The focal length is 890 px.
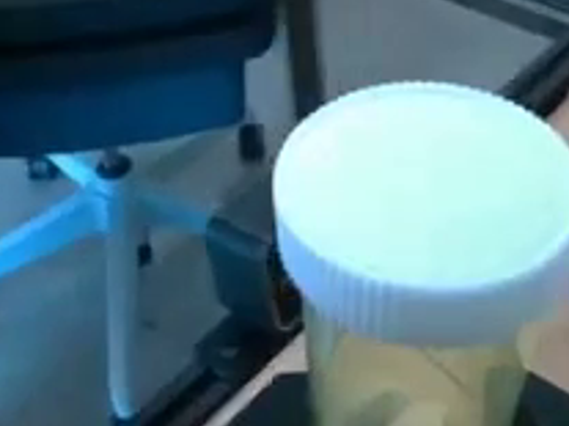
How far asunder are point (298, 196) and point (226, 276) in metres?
0.232

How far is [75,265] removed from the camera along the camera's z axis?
1.452m

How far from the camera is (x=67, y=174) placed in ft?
4.681

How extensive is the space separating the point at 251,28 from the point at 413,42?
0.987 meters

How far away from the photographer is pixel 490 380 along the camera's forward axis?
0.272 ft

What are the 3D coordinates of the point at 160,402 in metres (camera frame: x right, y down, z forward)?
(-0.042, 0.065, 0.303)

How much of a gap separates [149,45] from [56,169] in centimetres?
70.0

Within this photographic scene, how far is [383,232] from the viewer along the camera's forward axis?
0.075 meters

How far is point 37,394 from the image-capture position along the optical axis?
1.289m

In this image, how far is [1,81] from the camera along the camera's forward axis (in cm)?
96.2

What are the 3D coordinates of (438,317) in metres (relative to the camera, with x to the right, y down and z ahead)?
(0.013, 0.009, 0.073)

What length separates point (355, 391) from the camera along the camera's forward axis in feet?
0.283

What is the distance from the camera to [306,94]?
0.228m

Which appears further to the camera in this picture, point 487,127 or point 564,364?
point 564,364

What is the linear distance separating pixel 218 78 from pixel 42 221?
554 mm

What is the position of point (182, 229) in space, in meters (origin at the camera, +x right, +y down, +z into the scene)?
(-0.166, 0.029, 1.486)

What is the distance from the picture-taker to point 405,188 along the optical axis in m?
0.078

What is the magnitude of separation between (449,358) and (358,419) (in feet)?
0.051

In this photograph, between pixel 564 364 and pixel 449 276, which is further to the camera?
pixel 564 364

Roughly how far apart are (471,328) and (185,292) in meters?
1.339
